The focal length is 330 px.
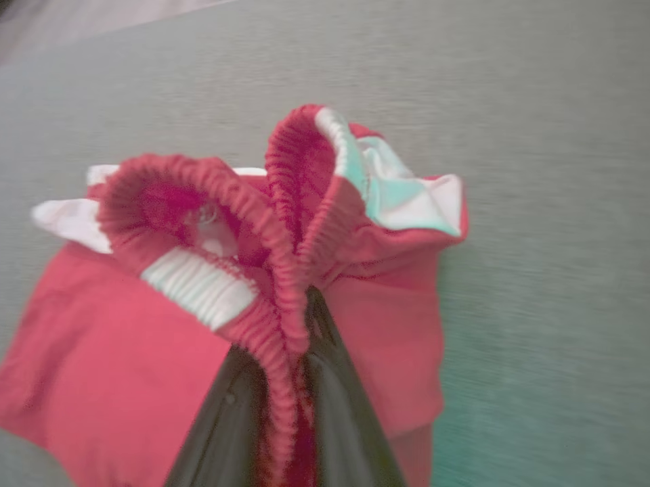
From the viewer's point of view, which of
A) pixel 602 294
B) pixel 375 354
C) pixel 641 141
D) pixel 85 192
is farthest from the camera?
pixel 85 192

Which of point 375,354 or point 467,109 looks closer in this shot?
point 375,354

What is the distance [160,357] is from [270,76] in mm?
189

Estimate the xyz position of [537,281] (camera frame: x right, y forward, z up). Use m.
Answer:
(0.085, 0.144, -0.016)

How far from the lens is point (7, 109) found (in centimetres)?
30.5

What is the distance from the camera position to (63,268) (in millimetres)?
183

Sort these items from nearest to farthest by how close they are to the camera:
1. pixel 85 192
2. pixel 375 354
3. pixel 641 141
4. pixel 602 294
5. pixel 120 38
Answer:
pixel 375 354
pixel 602 294
pixel 641 141
pixel 85 192
pixel 120 38

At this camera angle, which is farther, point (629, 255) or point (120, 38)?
point (120, 38)

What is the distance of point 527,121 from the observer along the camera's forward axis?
176 millimetres

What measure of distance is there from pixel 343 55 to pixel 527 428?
22.0cm

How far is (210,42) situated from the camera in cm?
26.8

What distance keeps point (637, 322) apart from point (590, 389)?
0.032 m

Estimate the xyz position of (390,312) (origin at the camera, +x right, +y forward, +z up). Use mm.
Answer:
(24, 125, -26)

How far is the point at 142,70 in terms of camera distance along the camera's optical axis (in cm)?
27.0

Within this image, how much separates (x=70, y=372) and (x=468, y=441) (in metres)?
0.190

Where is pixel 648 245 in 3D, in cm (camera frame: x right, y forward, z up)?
(12.7, 14.3, -0.1)

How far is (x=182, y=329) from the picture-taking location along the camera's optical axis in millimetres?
153

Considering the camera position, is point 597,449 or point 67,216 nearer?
point 597,449

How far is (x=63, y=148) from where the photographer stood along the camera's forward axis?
245mm

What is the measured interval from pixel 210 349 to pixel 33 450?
129 millimetres

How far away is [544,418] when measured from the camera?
125 millimetres

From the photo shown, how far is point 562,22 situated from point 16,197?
0.383 metres

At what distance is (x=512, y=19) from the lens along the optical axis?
0.696 feet
